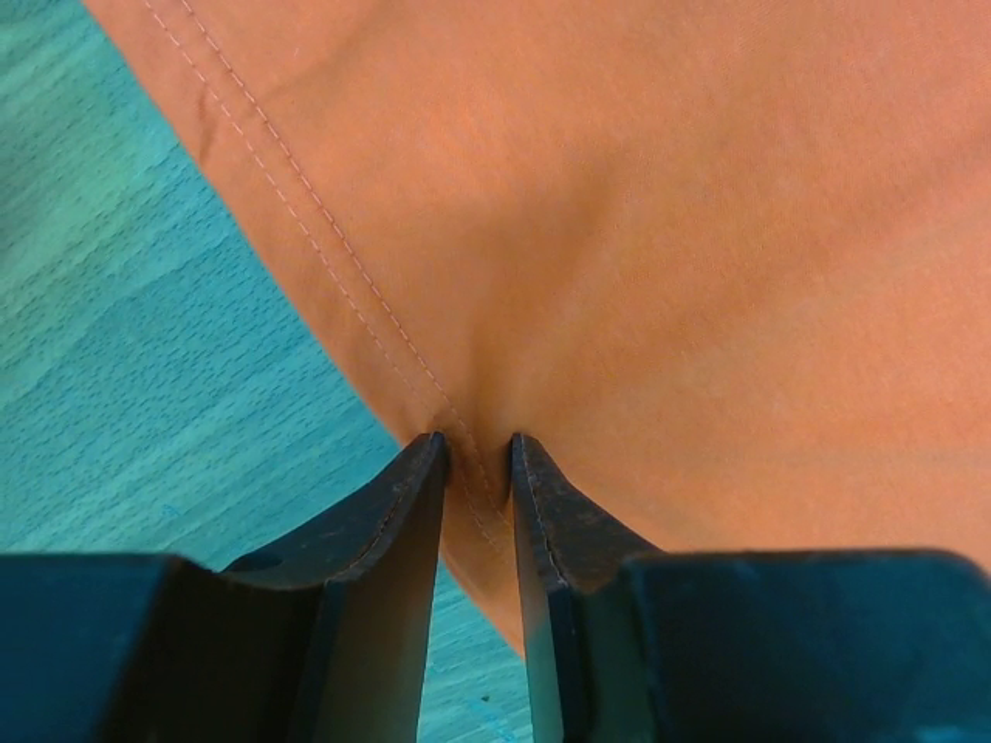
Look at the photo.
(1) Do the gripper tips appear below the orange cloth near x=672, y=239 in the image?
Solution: yes
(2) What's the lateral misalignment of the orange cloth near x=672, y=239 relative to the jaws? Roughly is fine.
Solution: 42 mm right
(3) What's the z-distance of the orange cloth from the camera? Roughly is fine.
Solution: 127 mm
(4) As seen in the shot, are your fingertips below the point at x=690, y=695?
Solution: no
